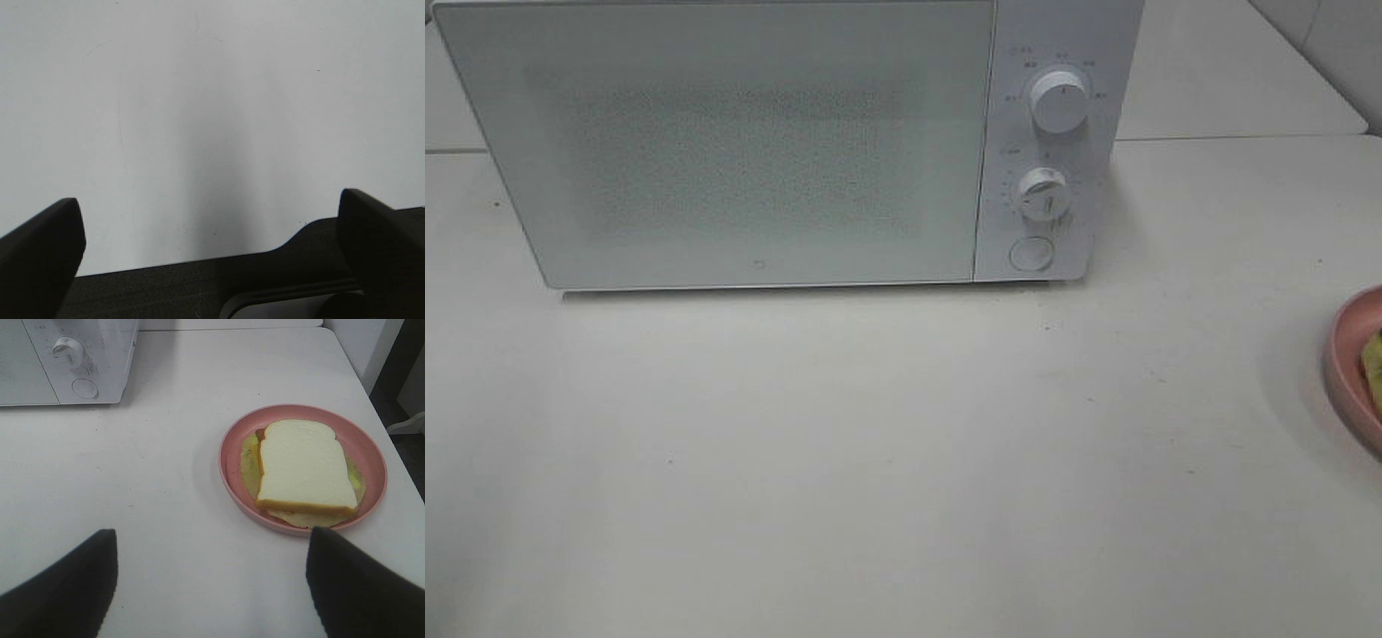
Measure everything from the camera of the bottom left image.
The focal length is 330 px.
tcp to the sandwich near (x=305, y=469) along the approach axis, how far
Use centimeters. 25.3
Can you see if the sandwich near (x=305, y=469) is left of the fingertips? (Y/N) N
